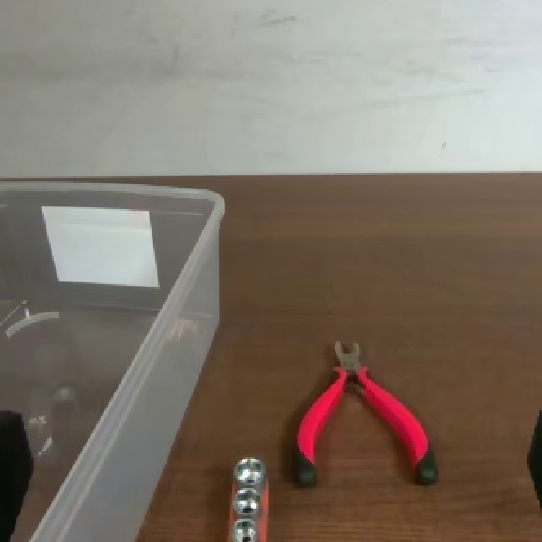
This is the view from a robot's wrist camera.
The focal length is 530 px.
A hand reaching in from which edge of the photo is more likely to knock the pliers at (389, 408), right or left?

Right.

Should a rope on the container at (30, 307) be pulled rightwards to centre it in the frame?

Yes.

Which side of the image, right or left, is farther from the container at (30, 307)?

Right.

